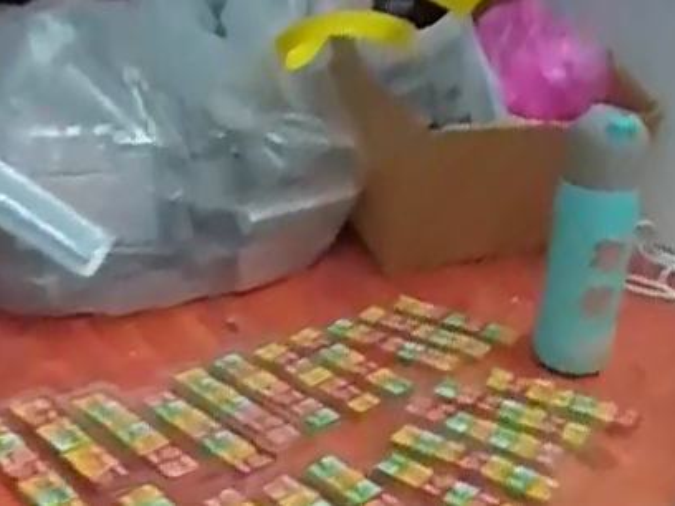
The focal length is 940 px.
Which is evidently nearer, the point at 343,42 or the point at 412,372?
the point at 412,372

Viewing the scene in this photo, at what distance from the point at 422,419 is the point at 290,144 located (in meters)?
0.275

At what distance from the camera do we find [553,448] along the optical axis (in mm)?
678

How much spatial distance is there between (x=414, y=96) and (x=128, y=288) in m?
0.306

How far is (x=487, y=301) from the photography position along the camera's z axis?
947 millimetres

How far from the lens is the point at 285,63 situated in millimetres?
827

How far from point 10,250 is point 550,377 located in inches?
17.93

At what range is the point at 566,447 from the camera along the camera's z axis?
0.680 m

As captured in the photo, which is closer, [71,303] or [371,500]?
[371,500]

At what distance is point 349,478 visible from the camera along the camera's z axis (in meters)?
0.612

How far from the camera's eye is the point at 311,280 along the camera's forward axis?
934mm

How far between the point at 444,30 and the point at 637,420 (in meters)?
0.355

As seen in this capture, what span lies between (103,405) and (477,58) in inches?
17.42

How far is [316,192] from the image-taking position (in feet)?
2.925

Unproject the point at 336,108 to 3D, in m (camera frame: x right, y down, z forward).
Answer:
(-0.001, -0.151, 0.977)

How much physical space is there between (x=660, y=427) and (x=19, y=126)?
587 mm

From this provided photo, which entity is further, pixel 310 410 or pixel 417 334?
pixel 417 334

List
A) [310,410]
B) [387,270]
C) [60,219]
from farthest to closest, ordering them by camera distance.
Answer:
[387,270] > [60,219] > [310,410]

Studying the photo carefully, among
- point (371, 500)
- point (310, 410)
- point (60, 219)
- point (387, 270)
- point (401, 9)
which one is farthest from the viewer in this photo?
point (387, 270)

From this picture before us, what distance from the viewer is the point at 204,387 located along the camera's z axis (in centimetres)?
72.0

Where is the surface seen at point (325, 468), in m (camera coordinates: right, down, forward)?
(-0.008, 0.144, 0.624)

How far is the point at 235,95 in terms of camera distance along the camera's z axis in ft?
2.672

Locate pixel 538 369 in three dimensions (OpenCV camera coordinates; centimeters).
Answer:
(16.9, 9.8, 79.0)
